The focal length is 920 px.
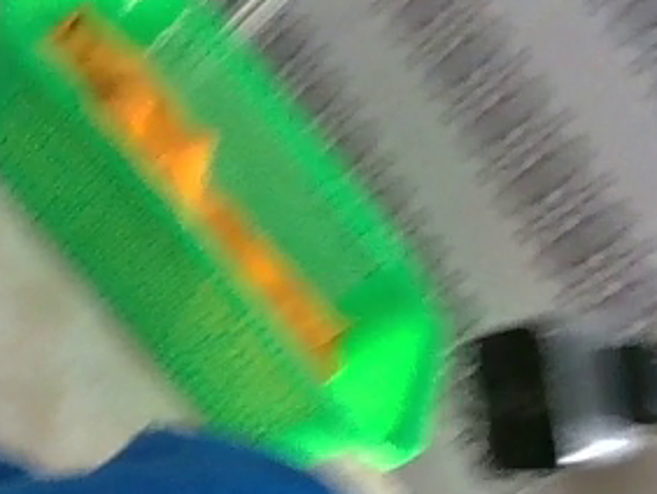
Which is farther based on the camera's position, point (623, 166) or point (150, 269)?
point (623, 166)

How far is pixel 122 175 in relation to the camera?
19.02 inches

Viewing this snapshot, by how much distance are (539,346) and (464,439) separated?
540 mm

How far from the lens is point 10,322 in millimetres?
475

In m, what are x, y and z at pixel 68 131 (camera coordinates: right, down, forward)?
(-0.138, -0.062, 0.485)

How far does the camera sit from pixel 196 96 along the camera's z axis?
0.707 meters

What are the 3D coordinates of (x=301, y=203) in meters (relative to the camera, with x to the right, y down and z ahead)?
(-0.022, -0.032, 0.721)

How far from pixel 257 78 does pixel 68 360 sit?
0.967 feet

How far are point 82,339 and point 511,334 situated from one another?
1.066ft

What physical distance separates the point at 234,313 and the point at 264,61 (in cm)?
43.9

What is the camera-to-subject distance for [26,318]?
0.488m

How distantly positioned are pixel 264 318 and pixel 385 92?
385 millimetres

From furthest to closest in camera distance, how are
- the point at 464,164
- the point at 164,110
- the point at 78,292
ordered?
the point at 464,164 > the point at 78,292 > the point at 164,110

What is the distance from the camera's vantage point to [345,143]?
0.845 meters

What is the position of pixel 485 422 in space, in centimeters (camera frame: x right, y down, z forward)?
(4.3, 4.9, 25.9)

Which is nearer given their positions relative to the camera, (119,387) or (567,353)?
(567,353)

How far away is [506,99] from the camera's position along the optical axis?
0.782 meters

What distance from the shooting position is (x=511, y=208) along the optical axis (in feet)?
2.535

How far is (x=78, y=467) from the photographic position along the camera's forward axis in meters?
0.452

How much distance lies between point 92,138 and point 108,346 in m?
0.128

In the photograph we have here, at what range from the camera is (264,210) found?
721 mm

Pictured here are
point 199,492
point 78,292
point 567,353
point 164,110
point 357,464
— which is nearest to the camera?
point 199,492

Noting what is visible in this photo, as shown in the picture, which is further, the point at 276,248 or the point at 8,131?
the point at 276,248
